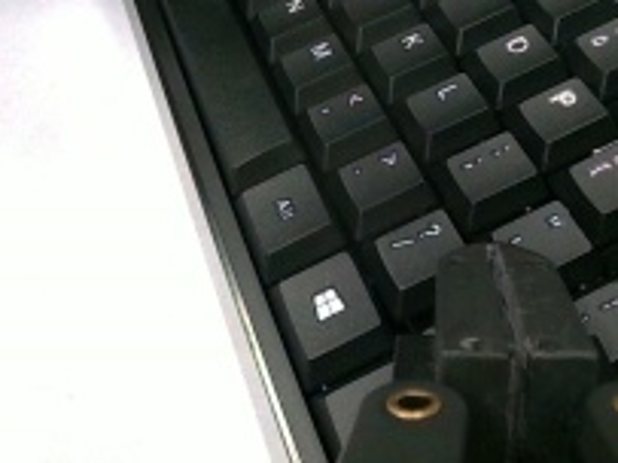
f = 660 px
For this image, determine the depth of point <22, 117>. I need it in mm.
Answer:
200 millimeters, roughly.
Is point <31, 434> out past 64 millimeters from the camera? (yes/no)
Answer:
Yes.
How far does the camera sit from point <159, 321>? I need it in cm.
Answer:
Point <159, 321> sits about 15 centimeters away.
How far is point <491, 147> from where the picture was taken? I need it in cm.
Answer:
Close to 13 centimeters.
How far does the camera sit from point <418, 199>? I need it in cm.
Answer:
Its depth is about 13 centimeters.
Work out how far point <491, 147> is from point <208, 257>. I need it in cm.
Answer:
I get 7 centimeters.
